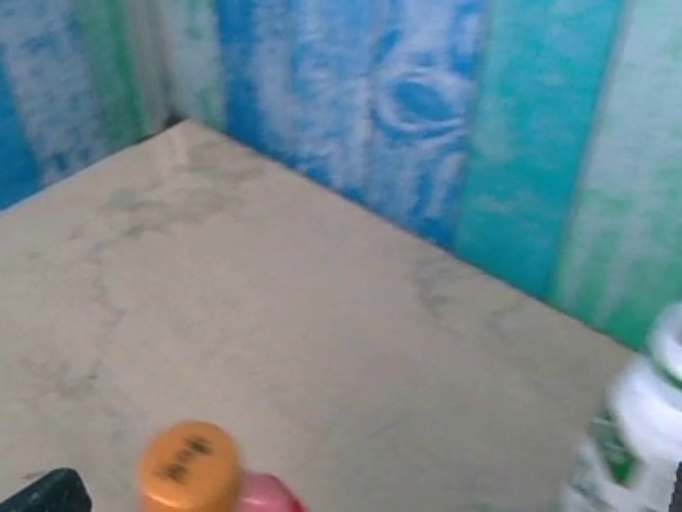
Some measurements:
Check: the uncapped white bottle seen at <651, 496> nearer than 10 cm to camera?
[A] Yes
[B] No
[B]

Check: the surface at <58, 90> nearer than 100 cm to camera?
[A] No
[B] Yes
[B]

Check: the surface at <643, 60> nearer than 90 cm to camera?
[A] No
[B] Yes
[B]

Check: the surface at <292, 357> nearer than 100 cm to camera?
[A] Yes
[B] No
[A]

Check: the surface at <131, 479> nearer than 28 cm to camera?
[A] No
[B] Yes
[A]

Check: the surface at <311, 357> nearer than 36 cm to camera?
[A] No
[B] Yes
[A]

